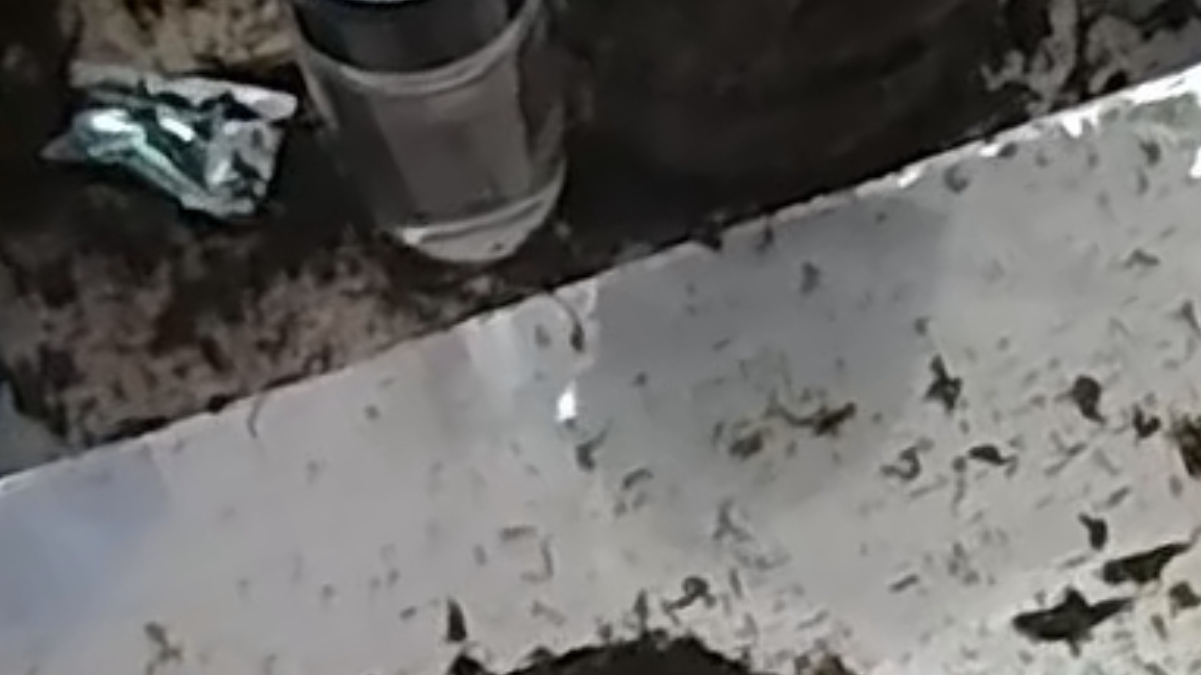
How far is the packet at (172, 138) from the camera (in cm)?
69.6
